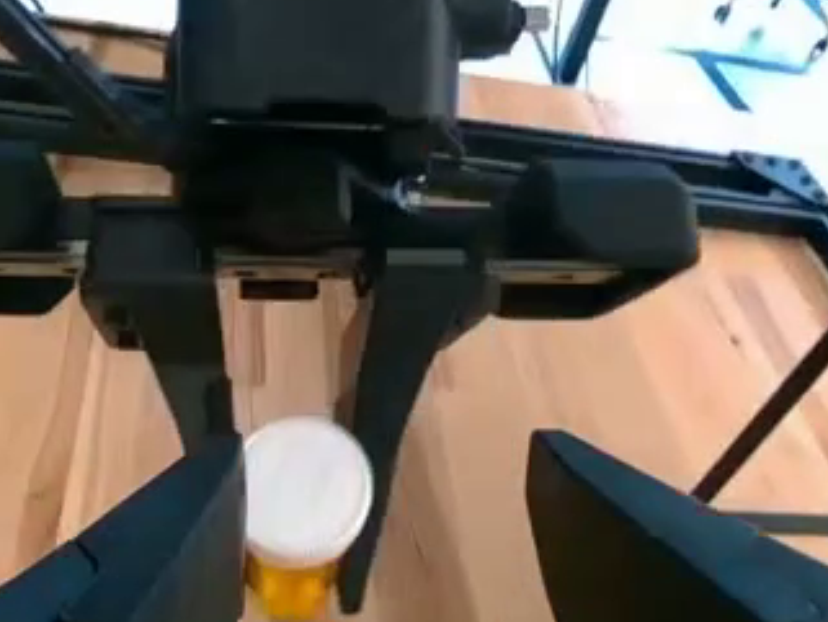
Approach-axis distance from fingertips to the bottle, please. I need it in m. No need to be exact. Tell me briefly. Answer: Along the tool axis, the bottle sits beyond the tool tip by 0.03 m.
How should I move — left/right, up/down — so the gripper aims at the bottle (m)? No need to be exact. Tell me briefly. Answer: To aim the arm at the bottle, jog it 0.01 m left and 0.03 m down.
